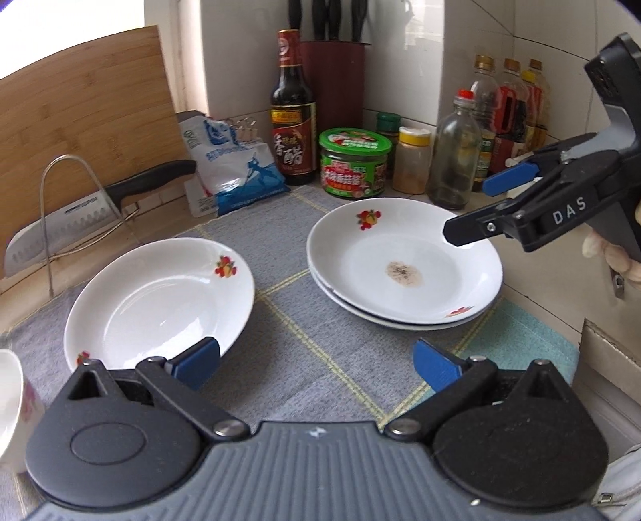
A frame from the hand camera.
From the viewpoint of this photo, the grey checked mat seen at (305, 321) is 0.245 meters away.
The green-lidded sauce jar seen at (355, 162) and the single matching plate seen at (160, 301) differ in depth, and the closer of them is the single matching plate.
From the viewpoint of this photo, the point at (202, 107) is 0.409 meters away.
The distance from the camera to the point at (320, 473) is 0.046 meters.
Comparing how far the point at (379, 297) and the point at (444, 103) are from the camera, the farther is the point at (444, 103).
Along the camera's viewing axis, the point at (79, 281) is 0.282 meters out.
